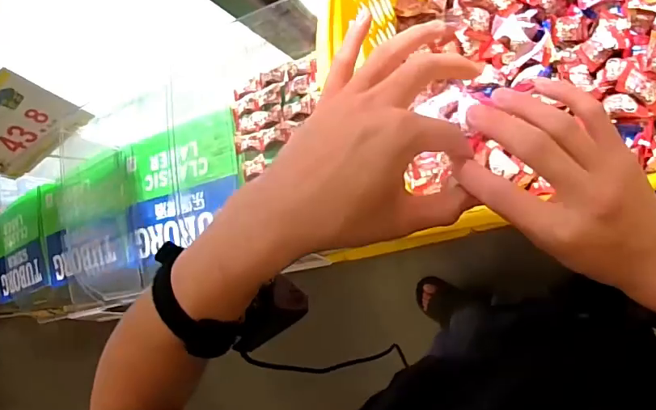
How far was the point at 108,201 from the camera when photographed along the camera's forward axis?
0.882 m

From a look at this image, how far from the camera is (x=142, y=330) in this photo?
0.300 meters

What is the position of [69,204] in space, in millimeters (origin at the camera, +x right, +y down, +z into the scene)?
(-552, 13, 942)

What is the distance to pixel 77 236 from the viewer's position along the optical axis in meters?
0.935

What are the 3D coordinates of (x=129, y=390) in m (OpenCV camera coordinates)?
(-0.145, 0.127, 0.311)

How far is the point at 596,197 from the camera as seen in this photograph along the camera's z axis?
23.2cm

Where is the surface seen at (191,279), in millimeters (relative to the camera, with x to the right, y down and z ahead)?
(-82, 44, 283)

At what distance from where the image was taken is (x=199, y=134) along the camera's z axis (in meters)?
0.786

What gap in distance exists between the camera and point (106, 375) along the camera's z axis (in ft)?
1.048

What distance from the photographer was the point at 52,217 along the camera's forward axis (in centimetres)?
98.4

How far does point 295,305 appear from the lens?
0.342 meters

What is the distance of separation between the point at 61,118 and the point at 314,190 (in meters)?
0.714

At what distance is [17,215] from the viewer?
3.577 ft
